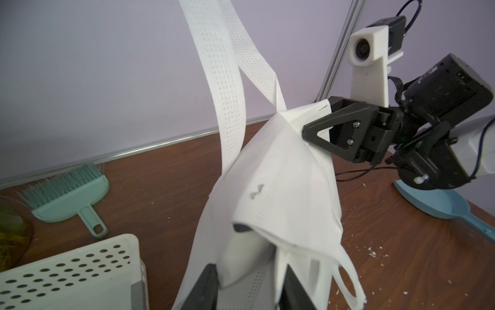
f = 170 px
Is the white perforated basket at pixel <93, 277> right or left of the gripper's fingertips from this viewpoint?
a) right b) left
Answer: b)
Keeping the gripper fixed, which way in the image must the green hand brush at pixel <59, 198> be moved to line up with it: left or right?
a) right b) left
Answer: a)
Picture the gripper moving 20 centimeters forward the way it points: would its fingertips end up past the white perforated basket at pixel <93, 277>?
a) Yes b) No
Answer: a)
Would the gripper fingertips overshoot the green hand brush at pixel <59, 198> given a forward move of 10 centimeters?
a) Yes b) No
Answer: b)
